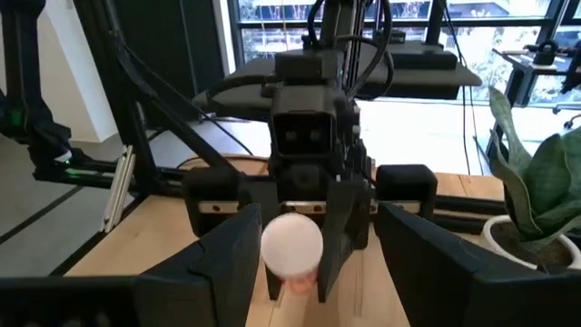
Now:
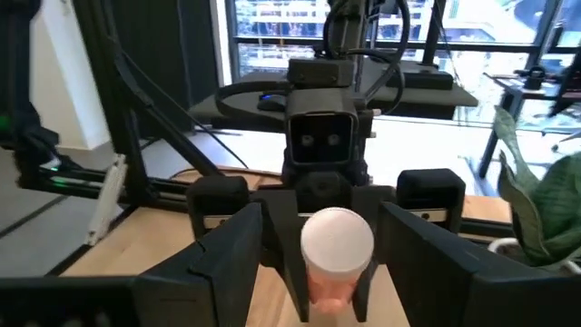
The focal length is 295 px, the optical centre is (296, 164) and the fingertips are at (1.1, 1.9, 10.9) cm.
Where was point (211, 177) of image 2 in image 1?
[213, 166]
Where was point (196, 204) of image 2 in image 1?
[192, 194]
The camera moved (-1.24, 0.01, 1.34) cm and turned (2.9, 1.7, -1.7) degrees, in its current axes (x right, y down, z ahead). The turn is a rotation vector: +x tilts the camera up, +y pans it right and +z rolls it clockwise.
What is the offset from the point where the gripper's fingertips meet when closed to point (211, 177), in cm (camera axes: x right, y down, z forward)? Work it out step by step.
Match in image 1: (213, 166)
Lens distortion: small
With the camera's turn undone = (213, 166) rotated by (-2.9, -1.7, 1.7) degrees = (203, 178)
Parallax in x = 203 - 211 = -8 px, too small to triangulate
Depth by eye ≈ 20.3 cm
Right of the camera = (x - centre x) · depth / focal length = (211 - 296) · 20.3 / 295 = -5.8 cm
Down from the camera = (y - centre y) · depth / focal length = (177 - 164) · 20.3 / 295 = 0.9 cm
From the fingertips = (right, down, depth) - fingertips = (-5.8, 0.9, 20.3) - (1.1, 1.9, 10.9) = (-6.9, -1.0, 9.4) cm
Between the fingers? no
